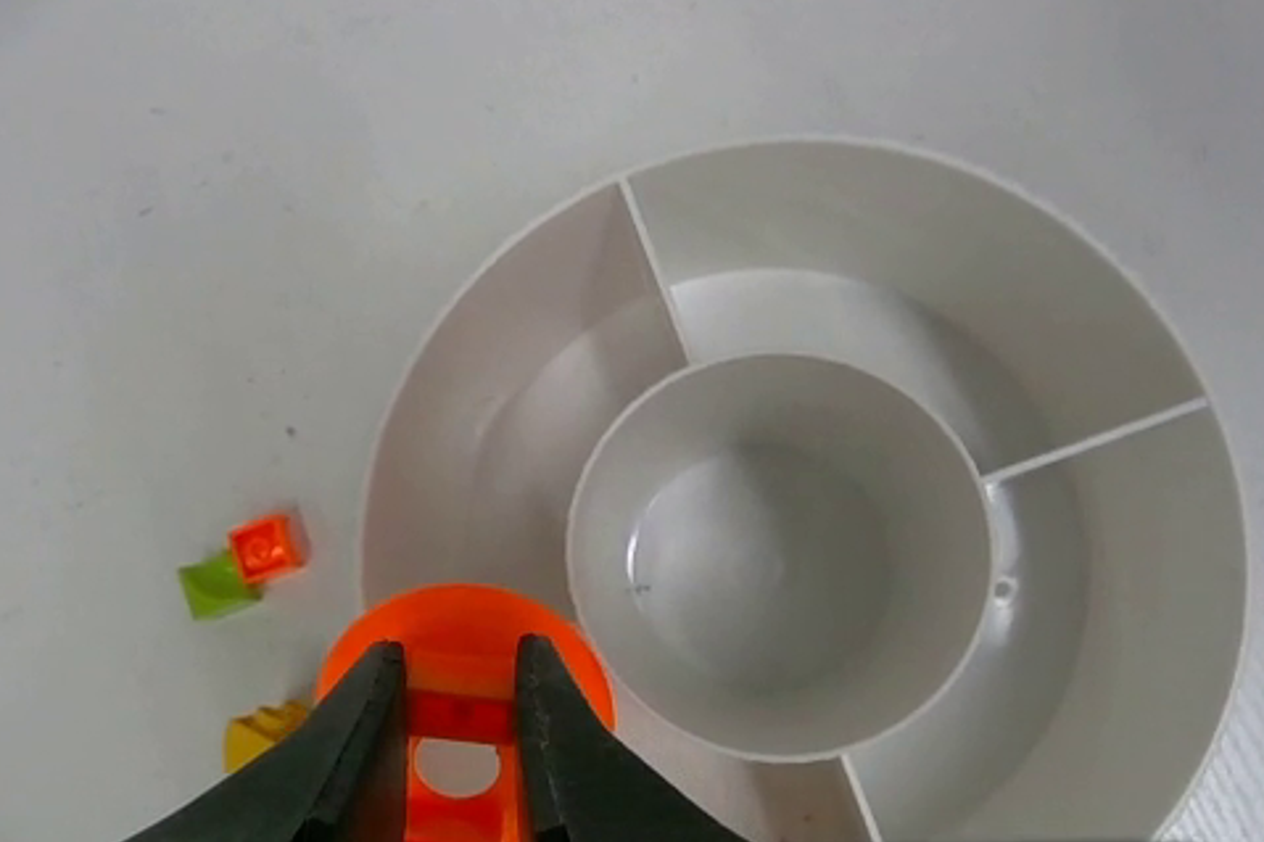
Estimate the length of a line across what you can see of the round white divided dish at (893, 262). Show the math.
Physical span ≈ 14.5 cm
Opposite edges: (484, 266), (1220, 722)
Span in pixels = √((1220 - 484)² + (722 - 266)²) = 866 px
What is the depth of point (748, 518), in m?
0.27
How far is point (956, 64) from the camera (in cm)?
26.8
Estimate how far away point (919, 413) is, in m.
0.15
